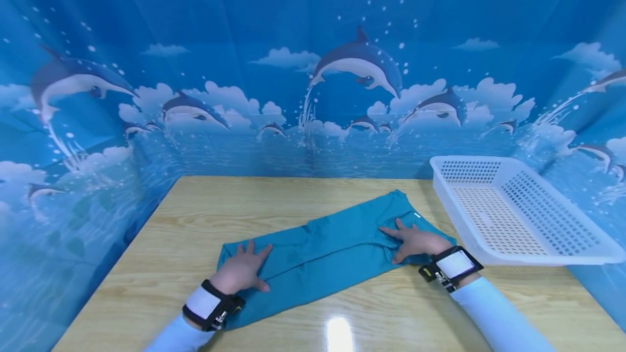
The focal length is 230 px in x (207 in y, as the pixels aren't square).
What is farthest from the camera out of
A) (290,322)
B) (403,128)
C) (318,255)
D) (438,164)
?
(438,164)

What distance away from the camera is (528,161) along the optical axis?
2.088 ft

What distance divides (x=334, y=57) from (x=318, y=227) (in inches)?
16.60

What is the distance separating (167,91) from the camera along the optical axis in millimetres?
506

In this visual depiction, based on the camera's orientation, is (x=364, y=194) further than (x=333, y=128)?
Yes

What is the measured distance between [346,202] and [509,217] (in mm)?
434

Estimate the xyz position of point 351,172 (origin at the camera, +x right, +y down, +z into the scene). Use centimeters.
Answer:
(11.6, -1.2, 72.5)

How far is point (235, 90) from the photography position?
505 mm

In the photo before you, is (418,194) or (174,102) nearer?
(174,102)

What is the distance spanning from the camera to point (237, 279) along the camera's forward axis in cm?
38.3

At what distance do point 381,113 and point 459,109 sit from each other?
0.19 metres

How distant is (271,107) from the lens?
0.54 metres

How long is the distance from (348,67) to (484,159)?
0.53 metres

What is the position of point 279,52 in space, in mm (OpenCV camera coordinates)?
(-65, -260, 441)

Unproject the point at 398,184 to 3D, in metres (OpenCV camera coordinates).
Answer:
(0.262, 0.029, 0.724)

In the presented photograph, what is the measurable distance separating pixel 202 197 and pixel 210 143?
175 mm

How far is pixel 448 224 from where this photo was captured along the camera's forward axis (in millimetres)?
606

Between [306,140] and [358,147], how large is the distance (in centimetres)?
14.3

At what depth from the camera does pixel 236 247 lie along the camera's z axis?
1.767ft

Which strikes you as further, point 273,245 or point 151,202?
point 151,202

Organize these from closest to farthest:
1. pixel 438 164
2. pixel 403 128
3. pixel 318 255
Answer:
pixel 318 255 → pixel 403 128 → pixel 438 164

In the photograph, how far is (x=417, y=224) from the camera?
23.37 inches

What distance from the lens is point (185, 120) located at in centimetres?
56.9
